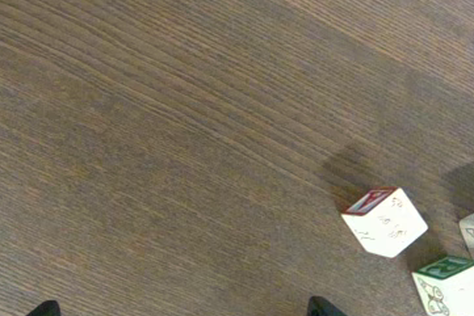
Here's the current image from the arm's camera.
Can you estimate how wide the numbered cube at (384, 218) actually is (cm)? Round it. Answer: 4 cm, roughly.
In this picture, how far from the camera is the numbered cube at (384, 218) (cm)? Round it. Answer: I'd say 25 cm.
